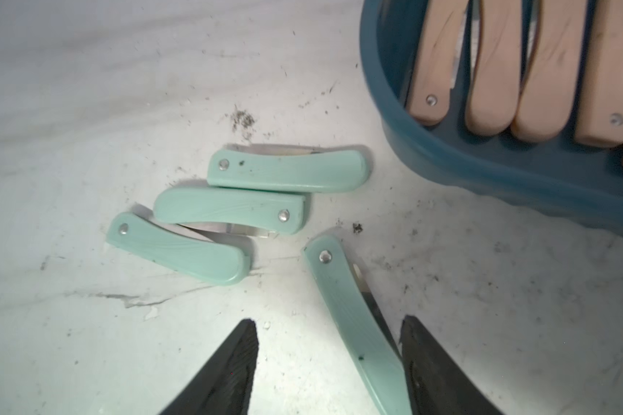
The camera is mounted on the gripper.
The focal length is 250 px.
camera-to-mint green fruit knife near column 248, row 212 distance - 14.3 cm
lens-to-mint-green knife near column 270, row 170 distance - 14.2 cm
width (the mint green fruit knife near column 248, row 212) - 2.5 cm
